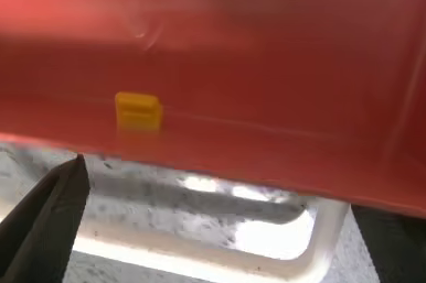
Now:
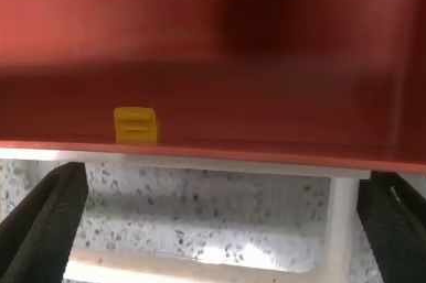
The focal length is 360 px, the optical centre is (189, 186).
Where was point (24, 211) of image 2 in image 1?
on the gripper
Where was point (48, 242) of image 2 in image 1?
on the gripper
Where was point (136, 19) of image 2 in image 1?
out of view
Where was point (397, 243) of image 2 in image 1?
on the gripper
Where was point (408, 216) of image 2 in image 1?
on the gripper
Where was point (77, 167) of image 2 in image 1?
on the gripper
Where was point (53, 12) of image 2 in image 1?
out of view
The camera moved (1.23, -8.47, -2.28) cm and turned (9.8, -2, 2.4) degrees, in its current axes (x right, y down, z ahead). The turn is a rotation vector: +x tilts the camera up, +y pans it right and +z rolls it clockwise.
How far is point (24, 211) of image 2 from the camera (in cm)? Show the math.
In image 1: it moves with the camera, so can't triangulate
Estimated depth ≈ 9.5 cm
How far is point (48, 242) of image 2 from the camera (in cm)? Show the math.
In image 1: it moves with the camera, so can't triangulate
Estimated depth ≈ 9.1 cm
